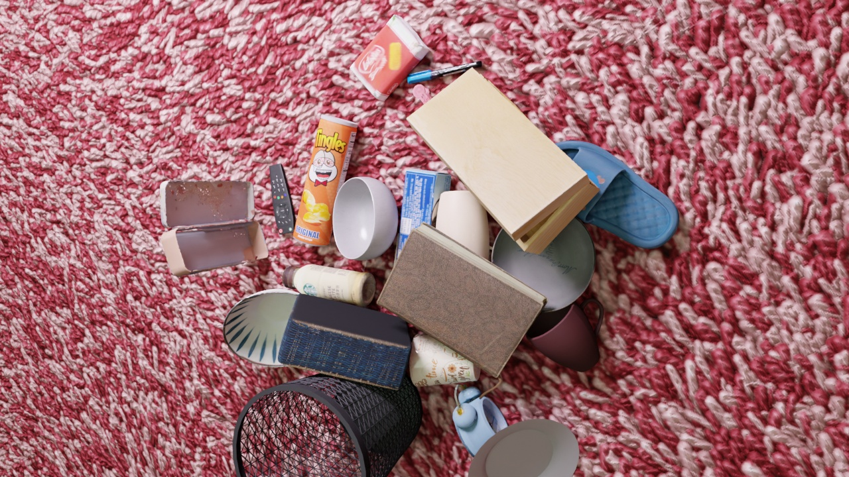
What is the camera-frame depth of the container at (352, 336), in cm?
93.7
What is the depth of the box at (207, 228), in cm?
101.9
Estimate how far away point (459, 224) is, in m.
0.87
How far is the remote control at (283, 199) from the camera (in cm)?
108.5
